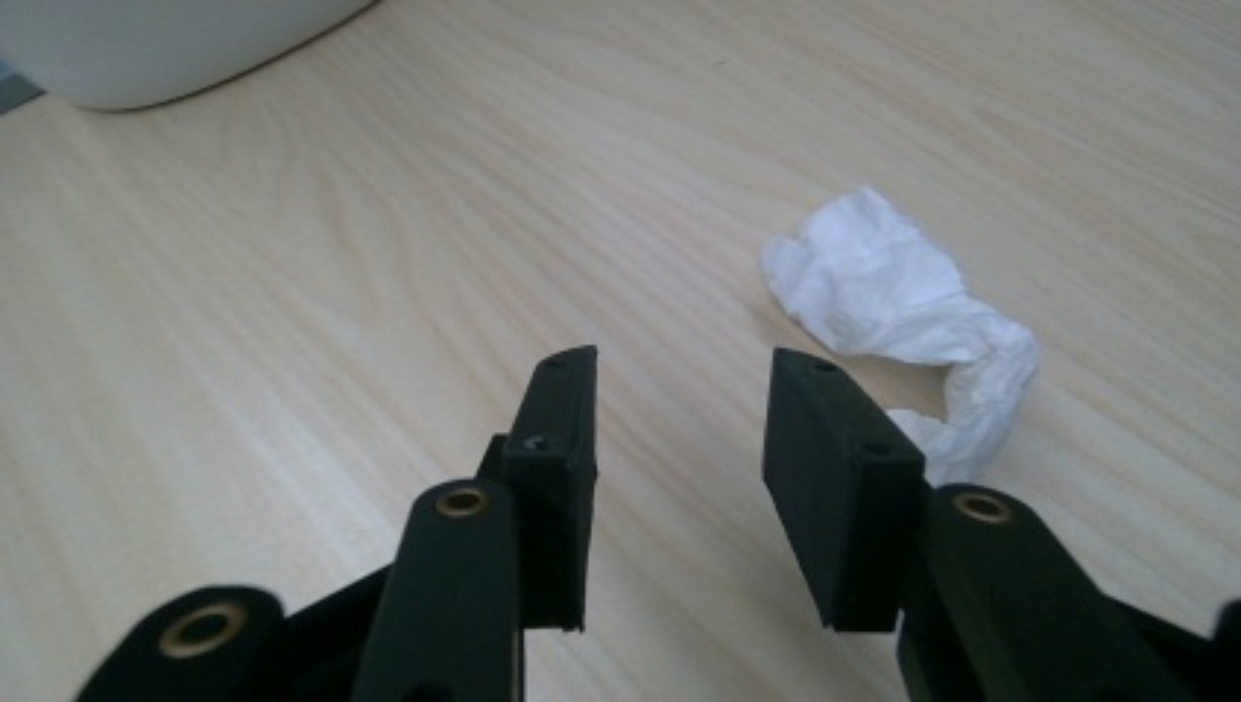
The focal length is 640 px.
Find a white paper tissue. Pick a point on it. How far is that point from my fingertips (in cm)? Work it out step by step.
Where the fingertips would meet: pixel (670, 388), depth: about 11.2 cm
White paper tissue: pixel (864, 282), depth: about 17.1 cm
Forward = object depth - fingertip depth = 17.1 - 11.2 = 5.9 cm
Right of the fingertips: about 5.7 cm
Down from the fingertips: about -2.5 cm
Total distance = sqrt(forward^2 + right^2 + down^2) = sqrt(5.9^2 + 5.7^2 + (-2.5)^2) = 8.6 cm
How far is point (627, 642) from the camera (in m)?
0.154
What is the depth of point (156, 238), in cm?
21.9
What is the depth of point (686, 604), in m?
0.156
